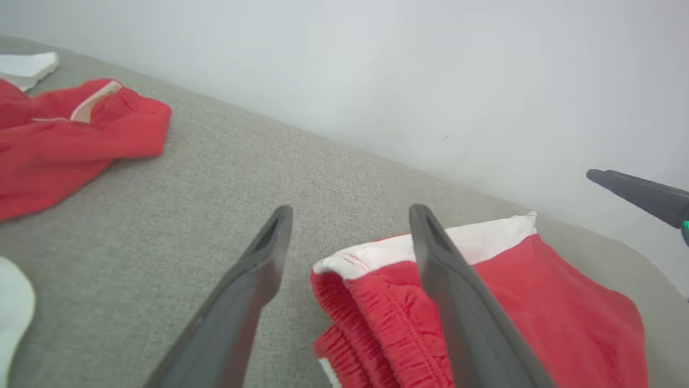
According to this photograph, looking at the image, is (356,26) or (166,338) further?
(356,26)

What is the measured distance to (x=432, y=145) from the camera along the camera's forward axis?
1.672ft

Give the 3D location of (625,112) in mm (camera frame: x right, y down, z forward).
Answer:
(490, -143, 477)

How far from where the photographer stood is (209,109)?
0.284 metres

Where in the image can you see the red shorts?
[561, 317]

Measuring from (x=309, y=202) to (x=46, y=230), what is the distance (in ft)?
0.506

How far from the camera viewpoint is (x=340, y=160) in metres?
0.309

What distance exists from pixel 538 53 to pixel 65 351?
57.7cm

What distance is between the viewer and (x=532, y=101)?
0.465 m

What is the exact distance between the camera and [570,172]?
551mm

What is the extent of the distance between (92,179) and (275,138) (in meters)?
0.155

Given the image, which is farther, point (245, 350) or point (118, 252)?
point (118, 252)

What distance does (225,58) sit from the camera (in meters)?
0.415

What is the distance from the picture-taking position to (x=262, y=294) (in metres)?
0.081

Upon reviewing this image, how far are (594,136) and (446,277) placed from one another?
0.619 m

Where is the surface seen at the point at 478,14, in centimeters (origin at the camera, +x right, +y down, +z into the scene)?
(18.2, -24.4, 39.0)

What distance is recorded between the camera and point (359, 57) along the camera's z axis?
42.1 centimetres

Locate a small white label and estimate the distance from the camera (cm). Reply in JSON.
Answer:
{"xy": [329, 375], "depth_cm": 13.6}

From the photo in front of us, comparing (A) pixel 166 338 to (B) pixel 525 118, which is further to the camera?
(B) pixel 525 118
